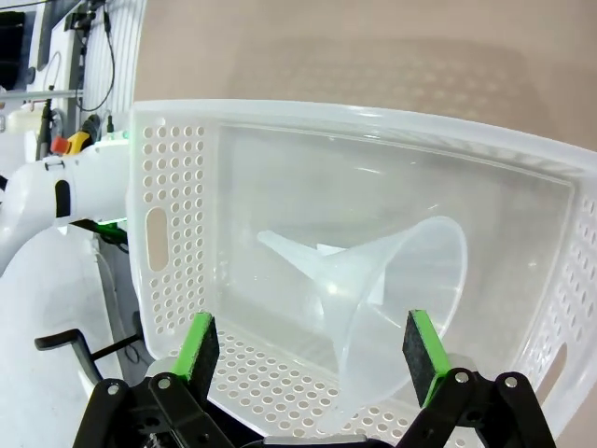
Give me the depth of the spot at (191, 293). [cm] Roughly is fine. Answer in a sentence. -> From the lens, the spot at (191, 293) is about 29 cm away.
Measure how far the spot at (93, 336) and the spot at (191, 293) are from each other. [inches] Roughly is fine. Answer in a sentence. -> The spot at (93, 336) and the spot at (191, 293) sit about 118 in from each other.
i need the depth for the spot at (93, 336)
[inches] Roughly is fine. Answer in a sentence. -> The depth of the spot at (93, 336) is 100 in.
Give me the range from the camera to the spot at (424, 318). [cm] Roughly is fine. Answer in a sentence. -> From where the picture was taken, the spot at (424, 318) is about 13 cm away.
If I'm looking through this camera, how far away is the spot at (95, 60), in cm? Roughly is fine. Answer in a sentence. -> The spot at (95, 60) appears at a camera distance of 63 cm.
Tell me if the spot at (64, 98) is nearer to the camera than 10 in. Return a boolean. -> False
